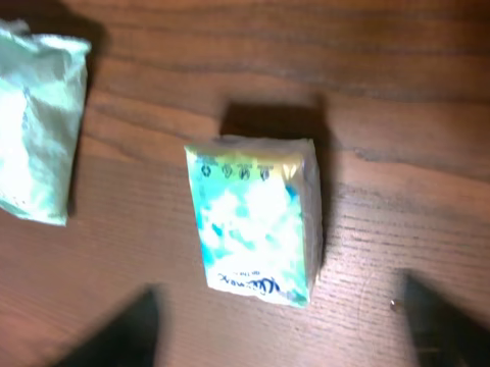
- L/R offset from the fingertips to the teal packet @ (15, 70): 11.7 cm to the left
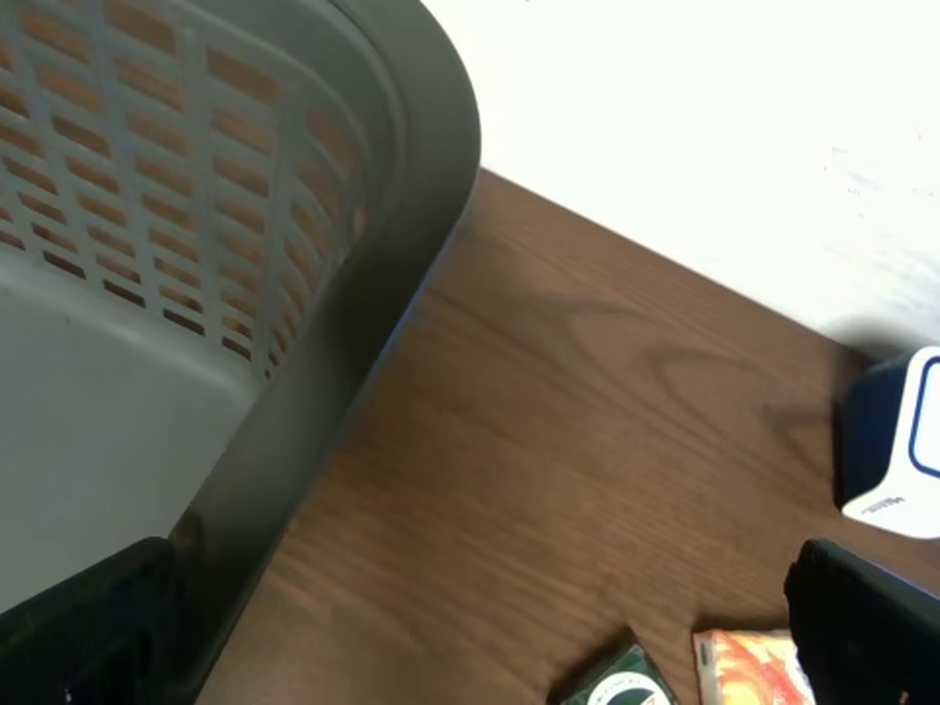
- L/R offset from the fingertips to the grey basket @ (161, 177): 12.9 cm to the left
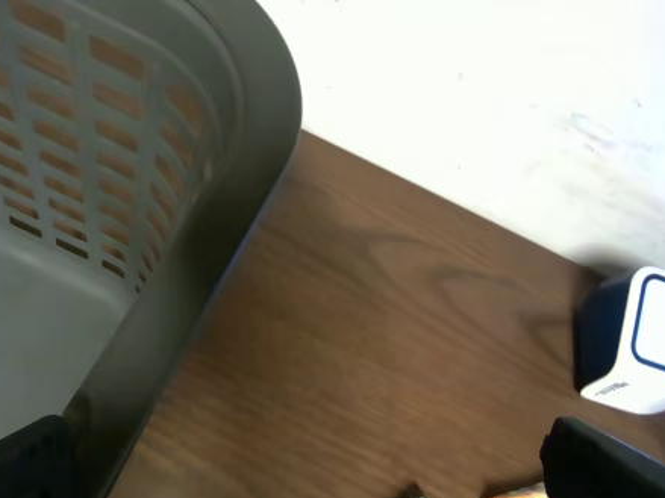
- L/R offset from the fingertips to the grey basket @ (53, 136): 13.1 cm to the left
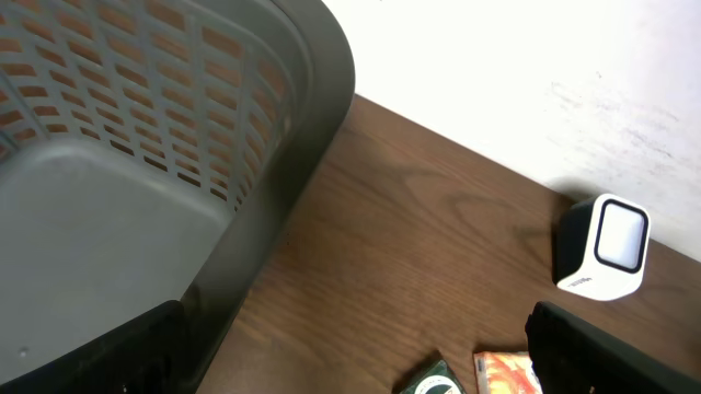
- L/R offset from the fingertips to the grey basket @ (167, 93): 13.6 cm to the left
